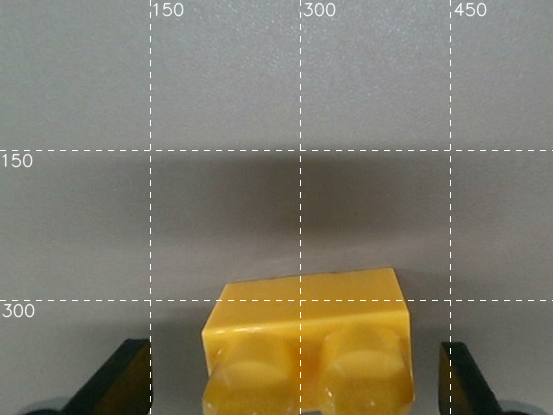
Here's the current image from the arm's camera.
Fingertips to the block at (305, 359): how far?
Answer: 1.5 centimeters
